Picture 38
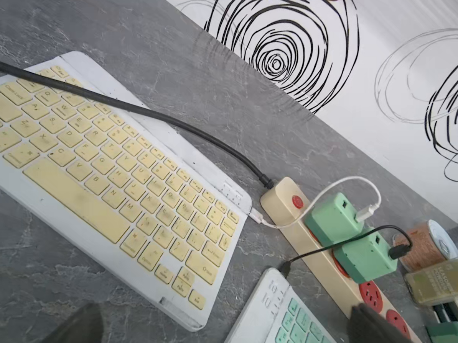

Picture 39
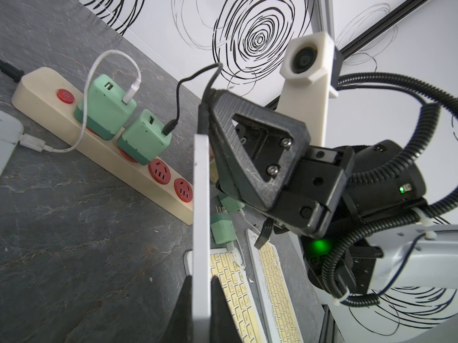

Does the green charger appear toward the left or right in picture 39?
left
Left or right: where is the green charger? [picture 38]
right
